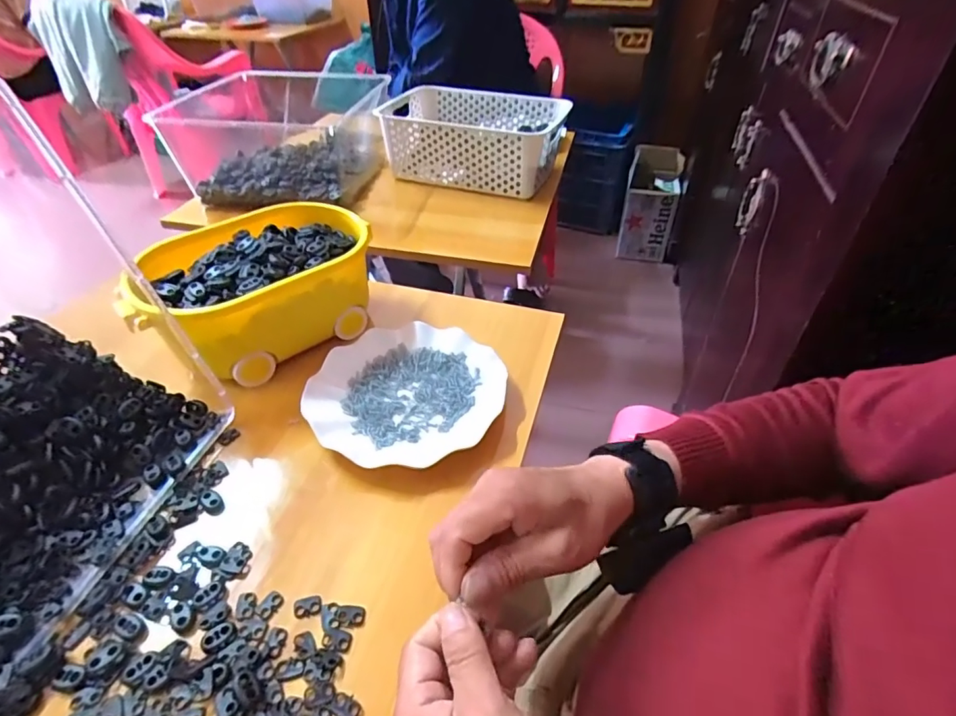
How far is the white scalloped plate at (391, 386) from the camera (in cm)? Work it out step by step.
Endpoints: (301, 395), (506, 395)
Actual size ≈ 19.8 cm
Size in the image = 506 - 301 = 205 px
Focal length ≈ 500 px
Distance = focal length · actual size / size in the image = 500 · 19.8 / 205 = 48.3 cm
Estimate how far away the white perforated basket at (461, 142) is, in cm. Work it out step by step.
Endpoints: (374, 114), (565, 134)
Actual size ≈ 34.6 cm
Size in the image = √((565 - 374)² + (134 - 114)²) = 192 px
Distance = focal length · actual size / size in the image = 500 · 34.6 / 192 = 90.1 cm
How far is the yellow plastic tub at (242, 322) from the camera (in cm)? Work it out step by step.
Endpoints: (119, 314), (371, 234)
Actual size ≈ 28.7 cm
Size in the image = √((371 - 119)² + (314 - 234)²) = 264 px
Distance = focal length · actual size / size in the image = 500 · 28.7 / 264 = 54.4 cm
